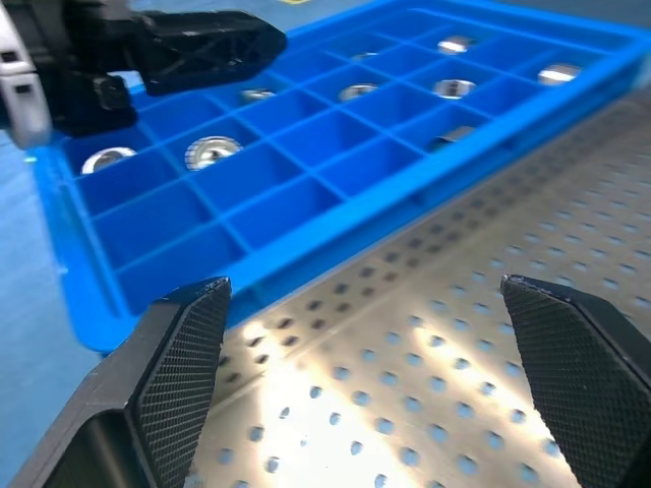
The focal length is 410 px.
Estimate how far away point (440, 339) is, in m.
0.202
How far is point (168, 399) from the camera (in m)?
0.067
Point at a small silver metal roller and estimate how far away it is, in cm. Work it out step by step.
Position in the image: (204, 151)
Endpoints: (185, 161), (231, 139)
Apparent span = sqrt((231 - 185)^2 + (161 - 139)^2) = 51 px
Actual span: about 3.6 cm
Distance = focal length * actual span / apparent span = 410 * 3.6 / 51 = 28.9 cm
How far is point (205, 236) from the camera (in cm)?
21.1
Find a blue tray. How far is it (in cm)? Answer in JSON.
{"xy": [329, 175], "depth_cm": 25.7}
